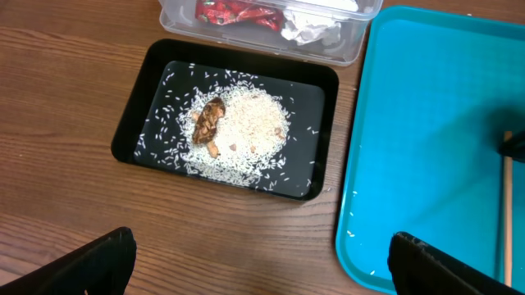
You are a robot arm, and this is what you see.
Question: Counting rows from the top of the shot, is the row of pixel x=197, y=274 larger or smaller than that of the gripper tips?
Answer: The row number is larger for pixel x=197, y=274.

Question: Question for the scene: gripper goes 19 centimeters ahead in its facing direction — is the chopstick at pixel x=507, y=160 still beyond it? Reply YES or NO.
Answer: YES.

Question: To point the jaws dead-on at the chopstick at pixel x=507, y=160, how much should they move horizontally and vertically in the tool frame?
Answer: The sideways and vertical offset from the gripper's axis to the chopstick at pixel x=507, y=160 is 32.4 centimeters to the right and 9.6 centimeters down.

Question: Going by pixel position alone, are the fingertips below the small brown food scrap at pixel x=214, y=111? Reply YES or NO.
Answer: YES.

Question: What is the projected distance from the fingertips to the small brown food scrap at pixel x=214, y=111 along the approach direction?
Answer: 28.2 centimeters forward.

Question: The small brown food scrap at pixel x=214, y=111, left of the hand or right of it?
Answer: Left for the small brown food scrap at pixel x=214, y=111.

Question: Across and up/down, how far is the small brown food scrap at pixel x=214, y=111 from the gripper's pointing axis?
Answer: The alignment correction needed for the small brown food scrap at pixel x=214, y=111 in the gripper frame is 6.7 centimeters to the left and 4.3 centimeters down.

